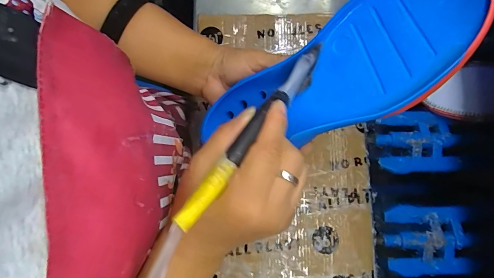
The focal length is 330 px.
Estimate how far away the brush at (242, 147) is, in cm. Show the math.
Edge pixels: (321, 45), (177, 226)
Physical span across the view ≈ 15.9 cm
Apparent span = sqrt((321 - 177)^2 + (226 - 45)^2) = 231 px
Distance = focal length * physical span / apparent span = 330 * 15.9 / 231 = 22.7 cm
